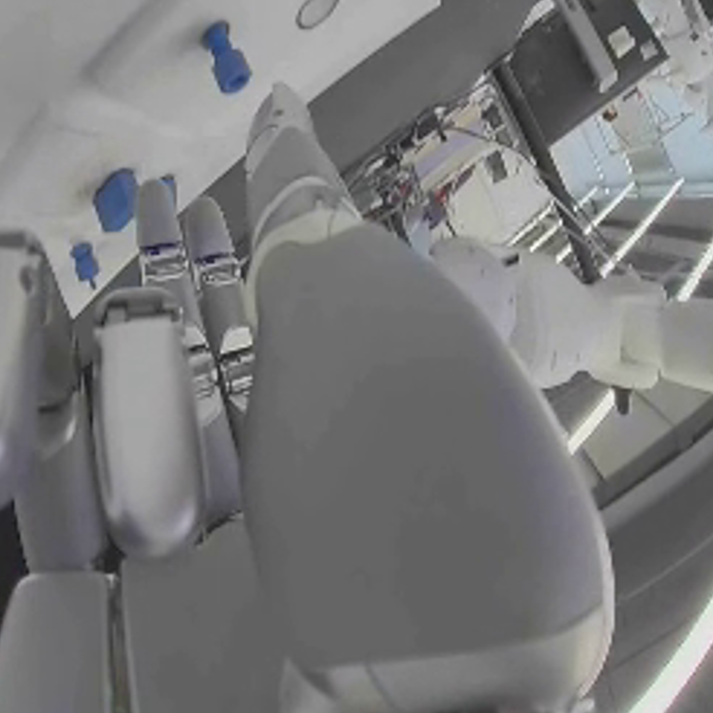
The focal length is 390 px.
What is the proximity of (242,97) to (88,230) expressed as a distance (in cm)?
10.9

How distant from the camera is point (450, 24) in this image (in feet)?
0.93

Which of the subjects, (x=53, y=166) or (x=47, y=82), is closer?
(x=47, y=82)

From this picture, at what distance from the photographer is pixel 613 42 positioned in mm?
970

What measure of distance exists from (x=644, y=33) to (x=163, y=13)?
1554 millimetres

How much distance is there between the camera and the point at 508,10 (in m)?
0.33

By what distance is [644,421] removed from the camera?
3674mm

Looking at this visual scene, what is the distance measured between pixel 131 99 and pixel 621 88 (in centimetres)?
142.9

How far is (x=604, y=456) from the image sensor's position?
12.381 ft

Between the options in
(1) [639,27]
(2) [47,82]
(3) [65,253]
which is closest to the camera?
(2) [47,82]

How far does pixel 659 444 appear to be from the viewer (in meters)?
3.42

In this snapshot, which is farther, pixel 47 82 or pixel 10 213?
pixel 10 213

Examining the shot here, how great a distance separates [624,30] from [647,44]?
3.69 inches

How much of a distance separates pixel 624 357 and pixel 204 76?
0.52m

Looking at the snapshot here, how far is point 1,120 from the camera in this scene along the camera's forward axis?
0.275 ft

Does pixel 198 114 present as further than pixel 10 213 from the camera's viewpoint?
Yes

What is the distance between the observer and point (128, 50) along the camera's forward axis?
0.10 meters

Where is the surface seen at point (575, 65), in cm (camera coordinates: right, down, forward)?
(75.5, -74.4, 104.5)

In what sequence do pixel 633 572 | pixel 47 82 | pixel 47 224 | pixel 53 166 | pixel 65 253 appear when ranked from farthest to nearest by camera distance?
pixel 633 572, pixel 65 253, pixel 47 224, pixel 53 166, pixel 47 82

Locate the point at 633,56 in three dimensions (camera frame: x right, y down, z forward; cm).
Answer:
(95.3, -75.0, 96.2)

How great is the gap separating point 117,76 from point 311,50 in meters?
0.11

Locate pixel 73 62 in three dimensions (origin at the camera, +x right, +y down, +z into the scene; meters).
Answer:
(-0.091, -0.073, 0.089)

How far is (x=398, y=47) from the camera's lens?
26.7 cm
